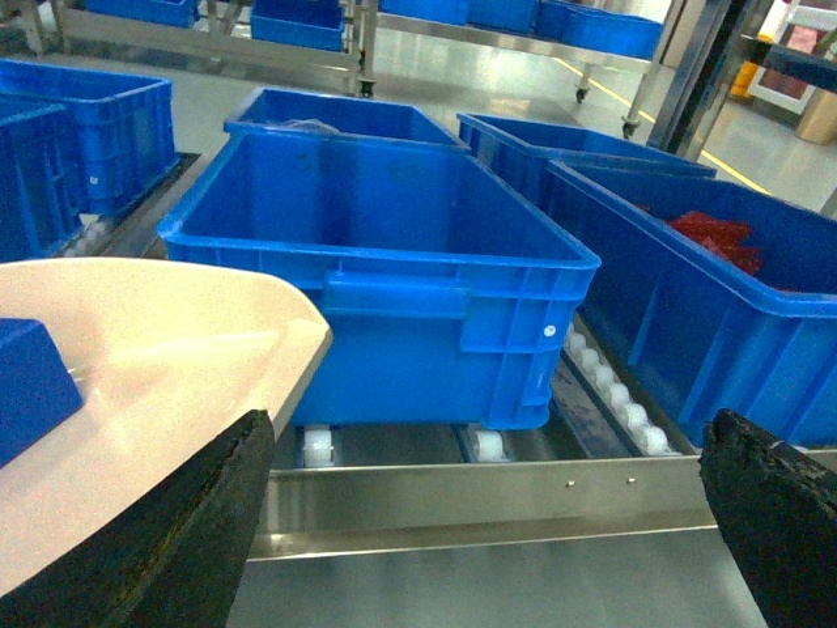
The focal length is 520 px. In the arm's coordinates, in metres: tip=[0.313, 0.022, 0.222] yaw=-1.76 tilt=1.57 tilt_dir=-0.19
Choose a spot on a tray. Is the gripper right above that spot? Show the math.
Tray: pixel (157, 353)
Going straight down, the gripper lands: below the image
Error right in the image ≈ -0.138 m
Error up in the image ≈ 0.152 m
Image right, in the arm's axes = (cos(yaw), sin(yaw)) = (cos(-1.76), sin(-1.76)) = (-0.188, -0.982)
Image up, in the arm's axes = (-sin(yaw), cos(yaw)) = (0.982, -0.188)
Move = error right * image right + error up * image up = -0.138 * (-0.188, -0.982) + 0.152 * (0.982, -0.188) = (0.175, 0.107) m
New position = tip + move = (0.313, 0.022) + (0.175, 0.107) = (0.488, 0.129) m
Length of the move = sqrt(0.175^2 + 0.107^2) = 0.205 m
Lined up (within 0.02 m)? 0.205 >= 0.02, so no
